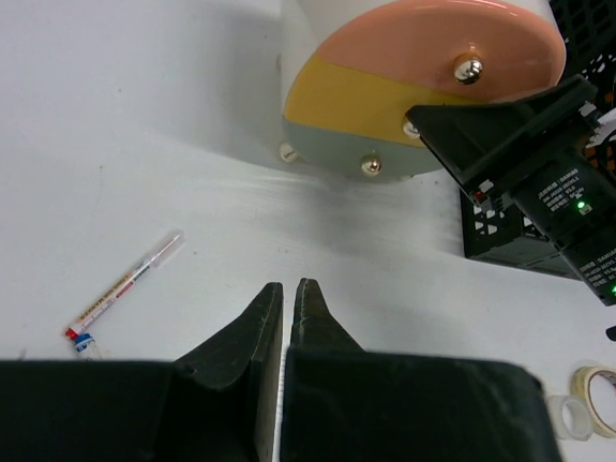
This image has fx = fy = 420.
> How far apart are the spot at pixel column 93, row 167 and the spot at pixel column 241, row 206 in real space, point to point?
14.8 centimeters
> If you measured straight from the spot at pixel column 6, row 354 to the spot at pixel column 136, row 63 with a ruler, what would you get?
31.7 centimeters
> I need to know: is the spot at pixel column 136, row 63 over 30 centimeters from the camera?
yes
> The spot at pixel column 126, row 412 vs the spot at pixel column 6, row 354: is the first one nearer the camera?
yes
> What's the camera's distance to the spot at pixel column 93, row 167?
40.1 centimeters
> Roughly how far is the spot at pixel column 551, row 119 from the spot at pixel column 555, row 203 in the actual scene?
5.8 centimeters
